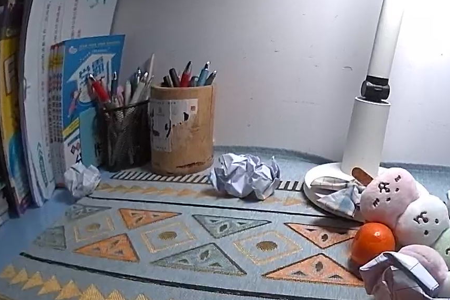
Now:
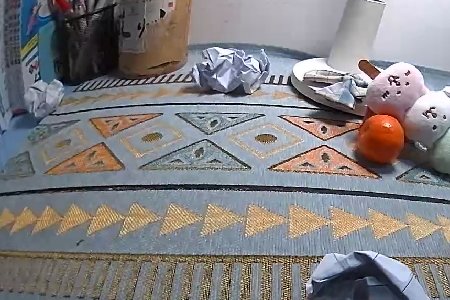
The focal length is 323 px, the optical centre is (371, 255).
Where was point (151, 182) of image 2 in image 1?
[158, 278]
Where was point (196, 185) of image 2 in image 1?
[195, 286]
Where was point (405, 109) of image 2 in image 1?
[397, 215]
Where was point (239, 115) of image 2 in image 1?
[247, 221]
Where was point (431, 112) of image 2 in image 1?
[423, 217]
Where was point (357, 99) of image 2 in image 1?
[357, 206]
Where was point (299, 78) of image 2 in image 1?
[308, 185]
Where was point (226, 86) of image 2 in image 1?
[240, 191]
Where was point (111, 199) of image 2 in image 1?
[123, 287]
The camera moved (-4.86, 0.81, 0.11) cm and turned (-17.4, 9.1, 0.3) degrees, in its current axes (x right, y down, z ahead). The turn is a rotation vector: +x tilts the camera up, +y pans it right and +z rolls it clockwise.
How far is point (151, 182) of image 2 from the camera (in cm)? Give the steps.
Match in image 1: (158, 278)
Lens distortion: too large to triangulate
Estimated depth ≈ 17.8 cm
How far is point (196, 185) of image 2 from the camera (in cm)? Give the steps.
Match in image 1: (195, 286)
Lens distortion: too large to triangulate
Estimated depth ≈ 18.9 cm
